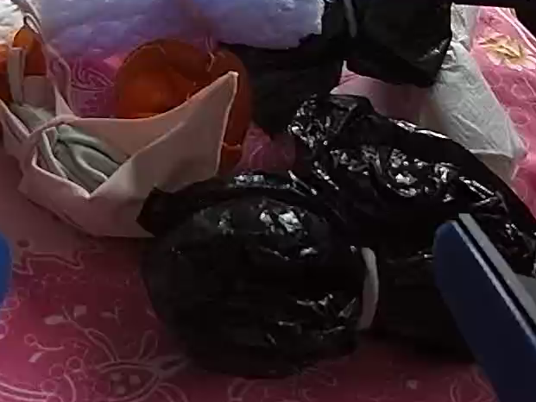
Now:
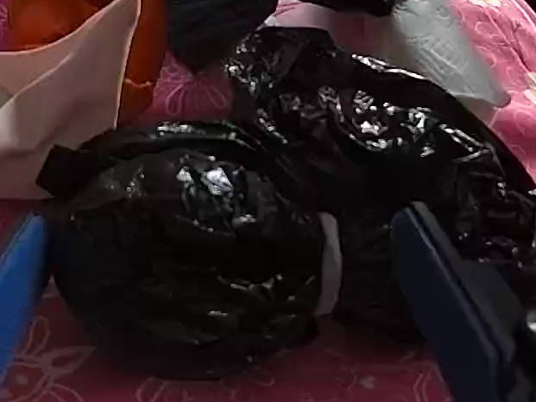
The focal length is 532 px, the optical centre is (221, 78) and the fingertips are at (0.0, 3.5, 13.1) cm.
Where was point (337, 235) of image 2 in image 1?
[375, 264]
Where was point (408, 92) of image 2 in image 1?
[435, 150]
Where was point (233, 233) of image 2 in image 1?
[302, 261]
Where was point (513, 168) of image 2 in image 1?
[520, 212]
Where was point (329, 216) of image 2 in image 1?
[368, 249]
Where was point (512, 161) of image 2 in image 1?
[519, 207]
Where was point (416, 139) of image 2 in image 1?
[439, 188]
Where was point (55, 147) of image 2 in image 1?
[153, 193]
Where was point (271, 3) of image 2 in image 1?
[334, 76]
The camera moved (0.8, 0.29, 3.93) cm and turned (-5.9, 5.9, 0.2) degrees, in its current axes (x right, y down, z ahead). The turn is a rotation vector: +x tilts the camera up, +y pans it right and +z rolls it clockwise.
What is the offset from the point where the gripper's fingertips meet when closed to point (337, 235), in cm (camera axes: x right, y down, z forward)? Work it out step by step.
Same point in image 1: (375, 264)
Lens distortion: too large to triangulate
Depth ≈ 12.1 cm
Right of the camera ≈ 2.8 cm
Down from the camera ≈ 3.7 cm
Offset = (right, down, depth) − fingertips = (2.8, 3.7, 12.1) − (0.0, 3.5, 13.1) = (2.8, 0.2, -1.0) cm
Would closing now pinch that exact spot? maybe
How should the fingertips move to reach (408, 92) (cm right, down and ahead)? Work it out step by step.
Same point in image 1: (435, 150)
Lens distortion: too large to triangulate
Depth ≈ 14.4 cm
Right of the camera ≈ 5.3 cm
Down from the camera ≈ 0.4 cm
Offset = (right, down, depth) − fingertips = (5.3, 0.4, 14.4) − (0.0, 3.5, 13.1) = (5.3, -3.1, 1.3) cm
Would closing now pinch that exact spot? no
